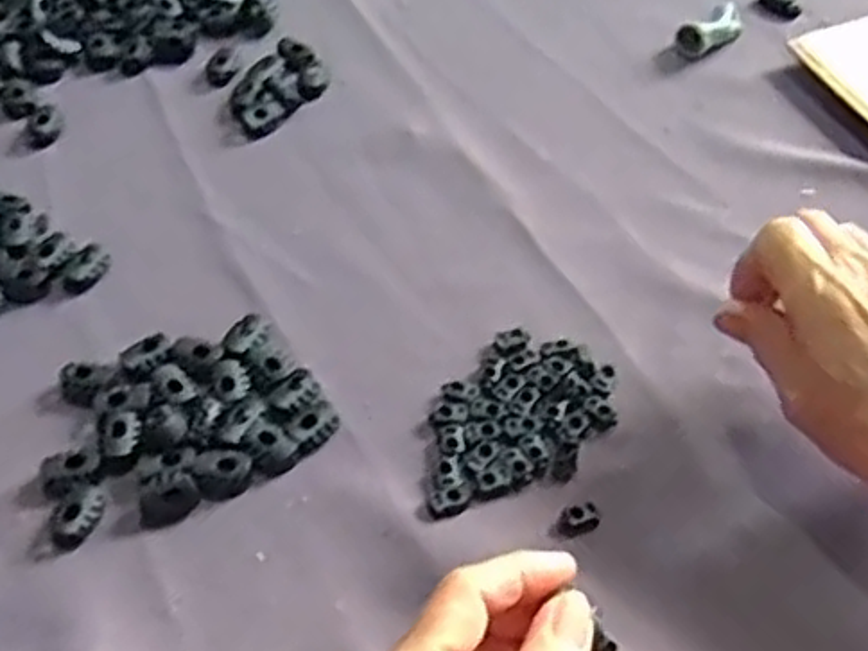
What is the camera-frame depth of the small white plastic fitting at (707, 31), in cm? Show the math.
Edge pixels: (673, 49), (741, 18)
True size across the view ≈ 4.2 cm
Size in pixels = √((741 − 673)² + (49 − 18)²) = 75 px
Focal length ≈ 1040 px
Depth = focal length × true size / size in pixels = 1040 × 4.2 / 75 = 58.2 cm
